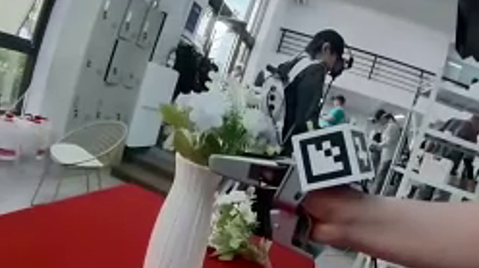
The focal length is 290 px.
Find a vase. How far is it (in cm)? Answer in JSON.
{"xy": [180, 228], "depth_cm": 40.0}
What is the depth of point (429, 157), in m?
2.392
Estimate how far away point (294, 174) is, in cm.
32.8
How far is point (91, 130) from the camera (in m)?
2.589
